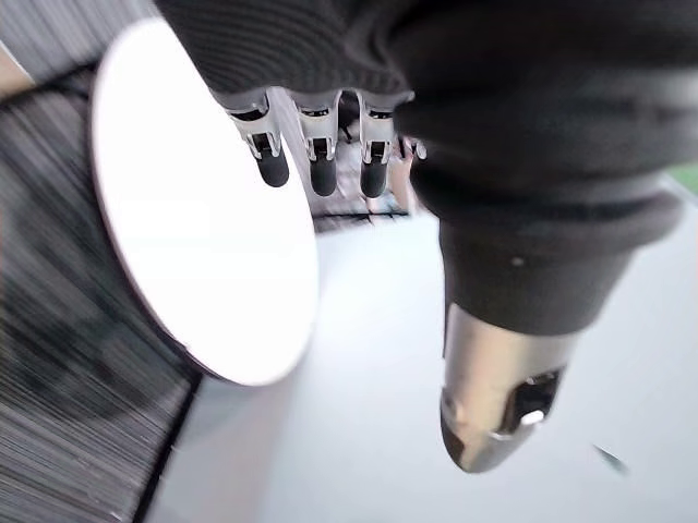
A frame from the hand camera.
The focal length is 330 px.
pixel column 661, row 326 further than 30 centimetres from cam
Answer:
yes
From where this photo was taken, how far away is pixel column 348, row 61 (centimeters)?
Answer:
about 6.9 centimetres
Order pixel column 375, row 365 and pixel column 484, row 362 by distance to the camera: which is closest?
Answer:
pixel column 484, row 362
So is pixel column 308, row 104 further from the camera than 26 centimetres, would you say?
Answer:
no
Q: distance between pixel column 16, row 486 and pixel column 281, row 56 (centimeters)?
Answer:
about 89.0 centimetres
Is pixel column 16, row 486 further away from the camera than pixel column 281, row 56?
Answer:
yes
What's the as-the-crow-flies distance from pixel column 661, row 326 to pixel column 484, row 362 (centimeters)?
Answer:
about 66.9 centimetres
